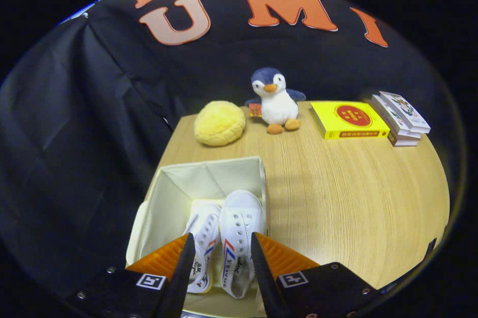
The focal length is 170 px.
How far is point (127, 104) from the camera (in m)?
0.76
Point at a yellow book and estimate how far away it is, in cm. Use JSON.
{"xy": [350, 120], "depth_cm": 39.7}
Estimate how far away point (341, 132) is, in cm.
39.2
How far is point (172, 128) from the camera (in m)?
1.03
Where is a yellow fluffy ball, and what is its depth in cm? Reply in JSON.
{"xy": [220, 123], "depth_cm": 45.9}
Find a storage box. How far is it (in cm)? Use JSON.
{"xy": [154, 209], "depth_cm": 27.1}
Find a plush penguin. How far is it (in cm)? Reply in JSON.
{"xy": [275, 100], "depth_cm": 43.8}
